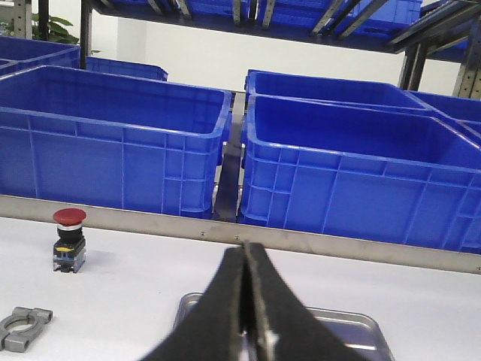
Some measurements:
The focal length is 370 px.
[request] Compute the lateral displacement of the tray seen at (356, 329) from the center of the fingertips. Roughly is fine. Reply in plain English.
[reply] 0.13 m to the right, more or less.
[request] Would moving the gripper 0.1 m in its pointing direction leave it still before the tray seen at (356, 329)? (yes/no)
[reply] yes
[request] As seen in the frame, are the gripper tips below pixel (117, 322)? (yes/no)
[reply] No.
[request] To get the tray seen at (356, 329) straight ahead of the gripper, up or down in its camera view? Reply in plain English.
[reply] Should be down.
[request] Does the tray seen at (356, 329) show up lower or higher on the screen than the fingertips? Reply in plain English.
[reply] In the image, the tray seen at (356, 329) appears lower than the fingertips.
